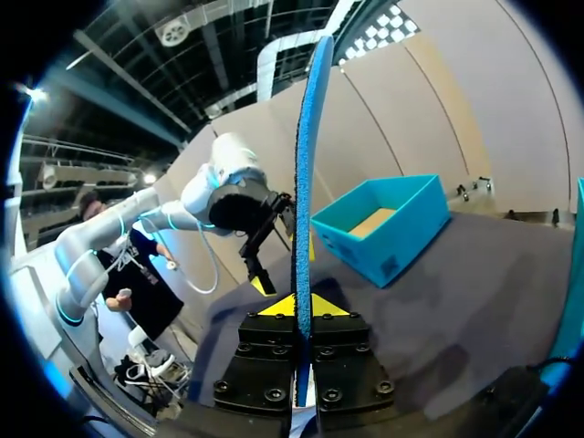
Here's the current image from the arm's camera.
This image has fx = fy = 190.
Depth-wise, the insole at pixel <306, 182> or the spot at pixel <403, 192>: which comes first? the insole at pixel <306, 182>
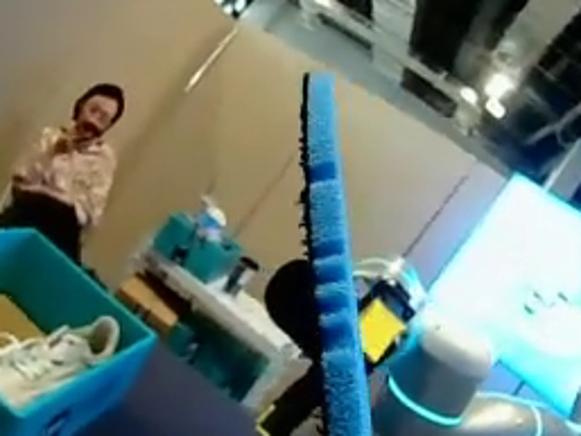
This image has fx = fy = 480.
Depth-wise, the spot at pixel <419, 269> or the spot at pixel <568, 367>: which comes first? the spot at pixel <568, 367>
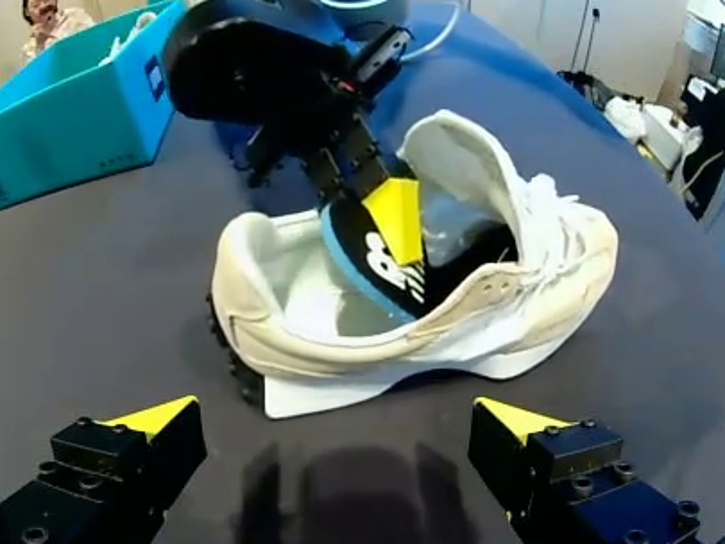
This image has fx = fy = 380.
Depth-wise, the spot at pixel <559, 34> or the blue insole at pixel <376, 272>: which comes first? the blue insole at pixel <376, 272>
